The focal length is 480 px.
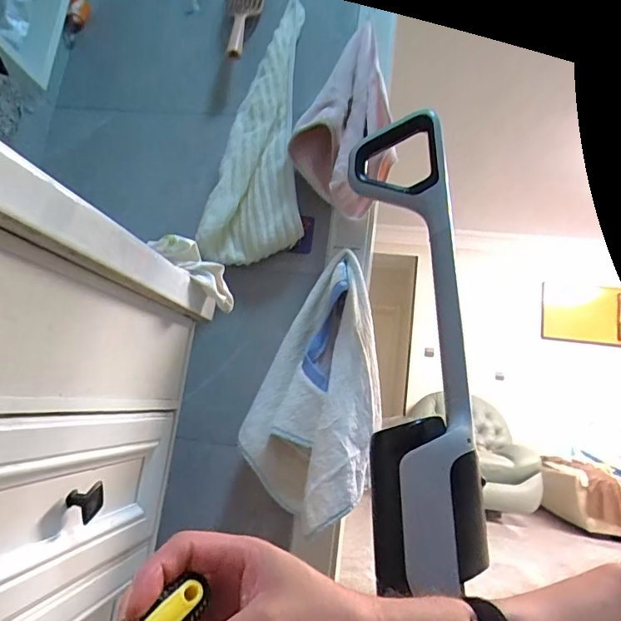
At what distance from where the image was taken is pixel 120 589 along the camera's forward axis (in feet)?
1.653

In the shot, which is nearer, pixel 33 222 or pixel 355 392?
pixel 33 222

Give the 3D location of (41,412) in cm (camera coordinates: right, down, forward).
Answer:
(-20.4, 7.7, 36.2)

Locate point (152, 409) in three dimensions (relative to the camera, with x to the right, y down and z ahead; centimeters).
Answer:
(-18.0, 11.4, 54.4)

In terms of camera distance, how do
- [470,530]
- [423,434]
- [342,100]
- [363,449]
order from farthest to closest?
1. [342,100]
2. [363,449]
3. [423,434]
4. [470,530]

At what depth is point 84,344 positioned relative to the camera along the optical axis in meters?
0.412

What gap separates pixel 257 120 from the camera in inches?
32.40

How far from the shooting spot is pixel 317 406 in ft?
2.261

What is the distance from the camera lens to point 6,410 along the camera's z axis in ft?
1.071

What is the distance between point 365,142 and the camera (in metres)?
0.700

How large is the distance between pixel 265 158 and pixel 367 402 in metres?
0.432

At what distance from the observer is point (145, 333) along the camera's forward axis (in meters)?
0.521

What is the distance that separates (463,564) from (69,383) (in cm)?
43.2

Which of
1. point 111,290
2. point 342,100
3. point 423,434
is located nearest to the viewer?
point 111,290

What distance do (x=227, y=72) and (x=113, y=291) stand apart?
0.567 metres

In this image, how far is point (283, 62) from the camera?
2.712 feet

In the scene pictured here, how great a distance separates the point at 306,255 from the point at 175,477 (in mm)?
417

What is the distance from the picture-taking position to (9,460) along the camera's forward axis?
0.334m

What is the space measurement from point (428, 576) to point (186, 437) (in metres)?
0.430

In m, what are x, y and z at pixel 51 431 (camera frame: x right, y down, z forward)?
(-0.204, 0.095, 0.375)

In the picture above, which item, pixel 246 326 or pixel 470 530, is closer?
pixel 470 530

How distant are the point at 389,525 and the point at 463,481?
10.6 cm
